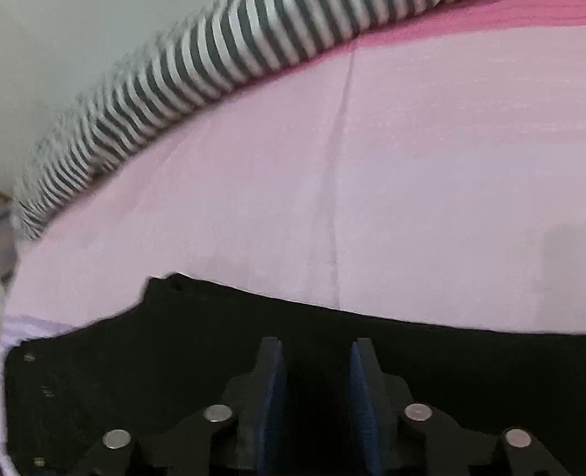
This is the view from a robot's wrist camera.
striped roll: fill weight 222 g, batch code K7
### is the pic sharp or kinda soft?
It's fairly soft, with blur most obvious toward the edges.

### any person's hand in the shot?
No, none visible.

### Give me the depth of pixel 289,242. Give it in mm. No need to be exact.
186 millimeters.

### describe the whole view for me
A pale pink surface fills the middle of the view, with a rounded black-and-white striped edge or roll running along the upper left. Dark, black-looking material covers the bottom. Dark gripper parts with round metallic screw heads show in front of it.

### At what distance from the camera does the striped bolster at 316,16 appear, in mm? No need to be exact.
253 millimeters.

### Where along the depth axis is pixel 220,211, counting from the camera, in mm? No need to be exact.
231 millimeters.

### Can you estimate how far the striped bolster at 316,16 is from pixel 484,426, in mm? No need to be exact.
313 millimeters.

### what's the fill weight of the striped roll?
222 g

